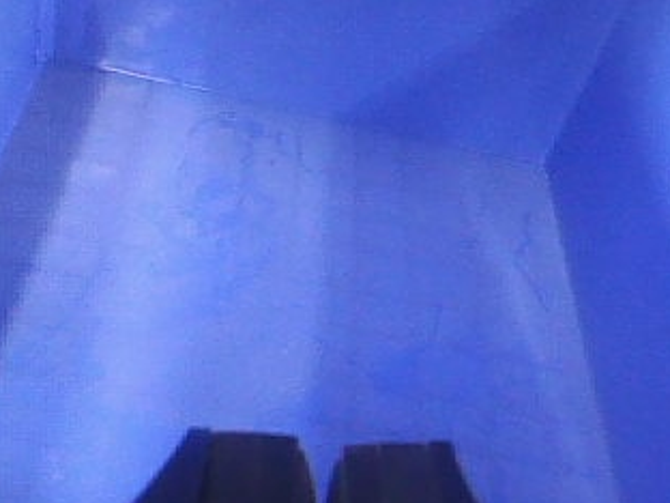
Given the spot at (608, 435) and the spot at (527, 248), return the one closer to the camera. The spot at (608, 435)
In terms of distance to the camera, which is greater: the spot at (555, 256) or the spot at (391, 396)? The spot at (555, 256)
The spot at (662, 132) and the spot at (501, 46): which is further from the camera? The spot at (501, 46)
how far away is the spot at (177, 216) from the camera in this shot 54.2 centimeters
